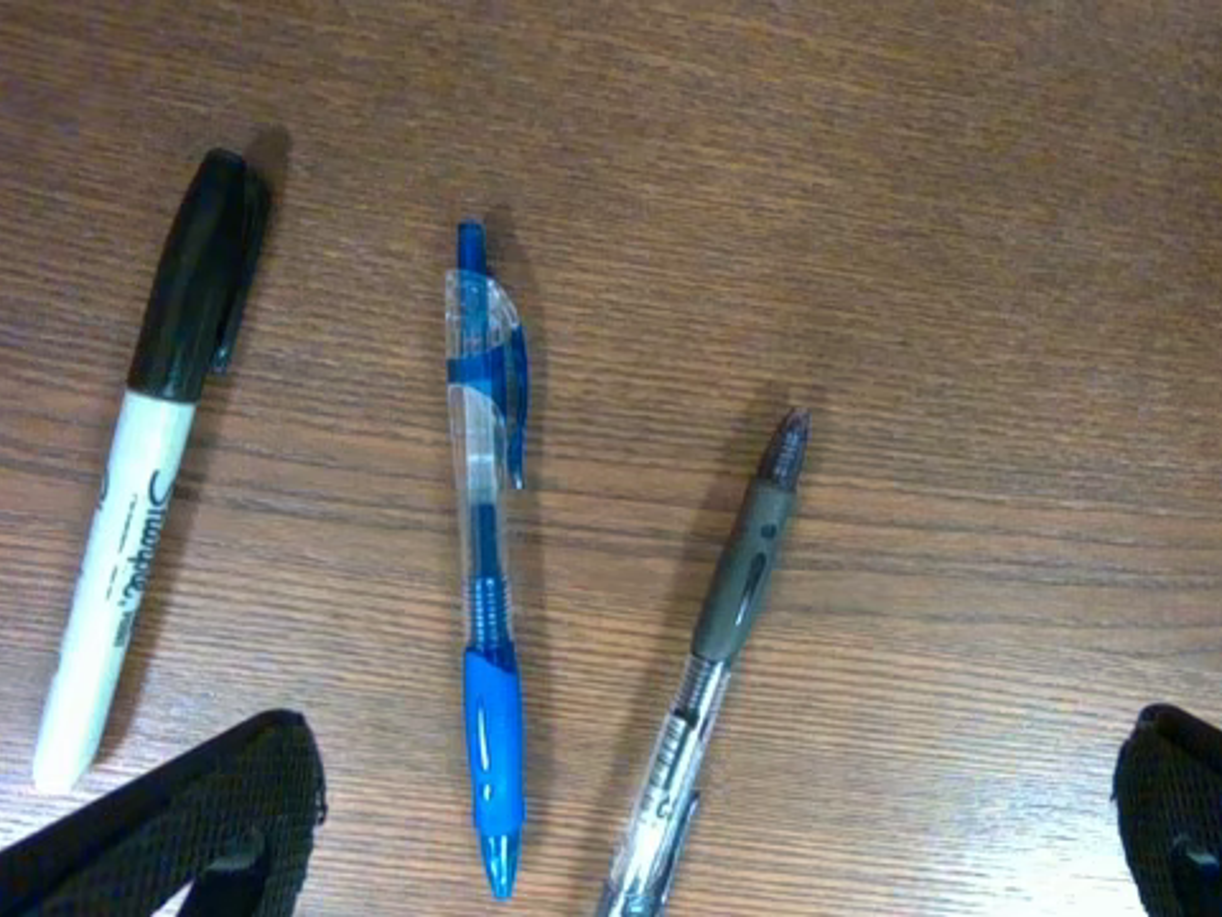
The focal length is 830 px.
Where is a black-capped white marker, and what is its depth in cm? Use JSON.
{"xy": [212, 245], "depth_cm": 16.0}
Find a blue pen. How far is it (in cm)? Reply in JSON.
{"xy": [484, 327], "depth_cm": 16.8}
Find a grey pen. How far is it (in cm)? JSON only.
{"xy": [665, 806], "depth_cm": 17.9}
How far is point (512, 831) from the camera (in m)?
0.176
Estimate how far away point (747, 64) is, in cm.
17.8
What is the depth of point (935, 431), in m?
0.187
